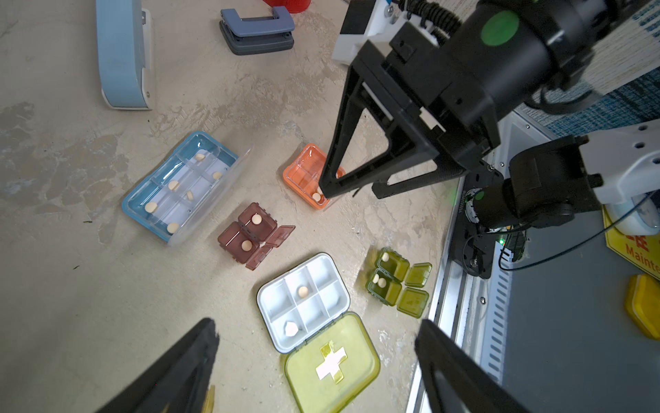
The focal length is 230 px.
Is the grey-blue block near (x=257, y=31) leftward or rightward of the gripper? Left.
How much up or down, in tool terms, separates the jaws' aim from the grey-blue block near (x=257, y=31)? I'd say 14 cm up.
How much does the wrist need to advance for the fingertips to be even with the grey-blue block near (x=257, y=31)? 33 cm in the pointing direction.
